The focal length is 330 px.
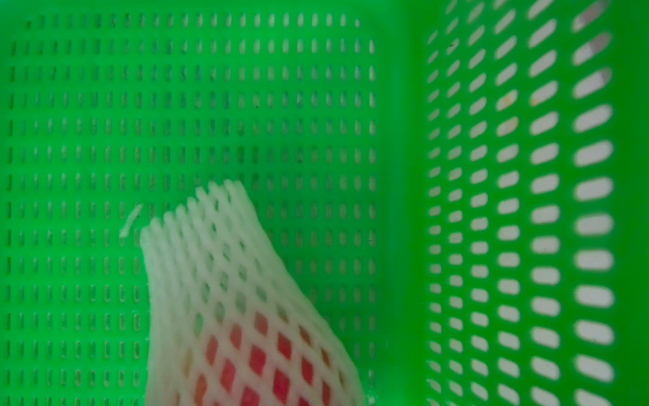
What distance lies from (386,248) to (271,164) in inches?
2.47

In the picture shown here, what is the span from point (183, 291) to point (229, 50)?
0.345 ft

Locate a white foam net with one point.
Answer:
(200,247)

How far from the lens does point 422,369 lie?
13.5 centimetres

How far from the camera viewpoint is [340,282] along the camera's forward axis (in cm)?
14.6

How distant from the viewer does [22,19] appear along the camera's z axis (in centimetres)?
15.7

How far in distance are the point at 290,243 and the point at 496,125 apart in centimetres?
8.8

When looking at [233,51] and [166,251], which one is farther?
[233,51]

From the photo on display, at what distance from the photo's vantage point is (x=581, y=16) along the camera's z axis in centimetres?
8.6

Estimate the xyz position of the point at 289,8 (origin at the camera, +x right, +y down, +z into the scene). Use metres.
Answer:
(-0.017, -0.080, 0.161)

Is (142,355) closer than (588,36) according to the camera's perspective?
No

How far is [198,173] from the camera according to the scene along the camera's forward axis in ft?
0.493

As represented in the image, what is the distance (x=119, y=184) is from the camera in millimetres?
148

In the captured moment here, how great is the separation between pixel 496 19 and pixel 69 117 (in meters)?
0.175

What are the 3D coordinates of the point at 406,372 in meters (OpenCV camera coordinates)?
(0.036, 0.070, 0.139)

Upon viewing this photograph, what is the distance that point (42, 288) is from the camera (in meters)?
0.141

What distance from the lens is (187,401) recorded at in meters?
0.081

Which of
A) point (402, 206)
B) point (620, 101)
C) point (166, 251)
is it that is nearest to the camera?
point (620, 101)

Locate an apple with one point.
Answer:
(252, 375)
